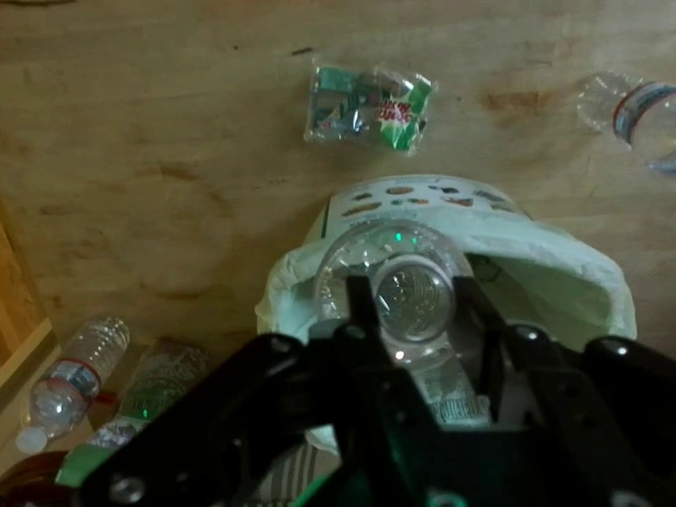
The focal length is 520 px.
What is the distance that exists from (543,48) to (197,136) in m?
0.362

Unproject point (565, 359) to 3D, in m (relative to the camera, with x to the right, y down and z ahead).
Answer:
(0.053, 0.025, 0.124)

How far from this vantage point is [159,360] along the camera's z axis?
642 mm

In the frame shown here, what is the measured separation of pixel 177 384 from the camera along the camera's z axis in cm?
61.4

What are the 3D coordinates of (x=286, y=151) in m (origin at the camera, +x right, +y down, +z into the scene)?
(-0.057, -0.112, 0.563)

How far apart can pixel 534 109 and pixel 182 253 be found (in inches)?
16.84

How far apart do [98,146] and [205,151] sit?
121 millimetres

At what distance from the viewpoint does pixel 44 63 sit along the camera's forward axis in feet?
1.723

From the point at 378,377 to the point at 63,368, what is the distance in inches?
22.78

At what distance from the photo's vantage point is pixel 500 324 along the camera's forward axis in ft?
0.442

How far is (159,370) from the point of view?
623mm

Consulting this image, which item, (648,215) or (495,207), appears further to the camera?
(648,215)

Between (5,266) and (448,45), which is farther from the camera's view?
(5,266)

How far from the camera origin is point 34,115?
552 mm

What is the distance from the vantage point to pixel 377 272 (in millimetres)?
170

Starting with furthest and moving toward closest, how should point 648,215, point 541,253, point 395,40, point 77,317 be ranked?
point 77,317 → point 648,215 → point 395,40 → point 541,253

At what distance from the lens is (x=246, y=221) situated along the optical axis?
0.605 m

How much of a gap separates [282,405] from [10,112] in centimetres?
58.8

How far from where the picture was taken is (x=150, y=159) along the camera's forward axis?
1.877ft

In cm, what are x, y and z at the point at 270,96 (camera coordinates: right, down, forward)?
(-7.0, -16.4, 53.5)

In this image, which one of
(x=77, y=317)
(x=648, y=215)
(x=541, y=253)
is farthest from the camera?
(x=77, y=317)

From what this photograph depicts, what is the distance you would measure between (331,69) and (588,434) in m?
0.484

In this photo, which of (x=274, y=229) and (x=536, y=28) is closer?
(x=536, y=28)
